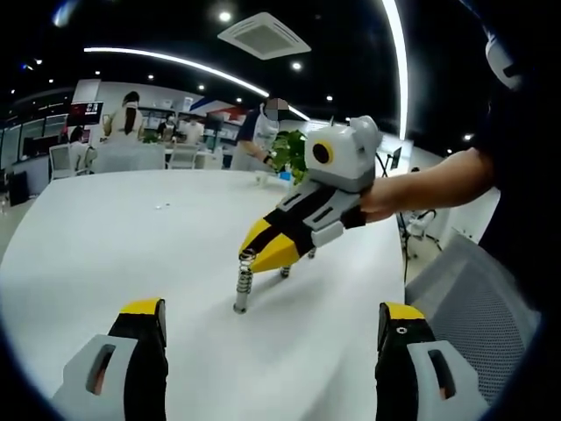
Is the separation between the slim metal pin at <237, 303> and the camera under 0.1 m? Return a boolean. False
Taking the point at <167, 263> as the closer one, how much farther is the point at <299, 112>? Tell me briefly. Just about 4.708 m.
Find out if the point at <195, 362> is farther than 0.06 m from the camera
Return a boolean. True
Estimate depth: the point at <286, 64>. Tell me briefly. Looks like 2.895 m.
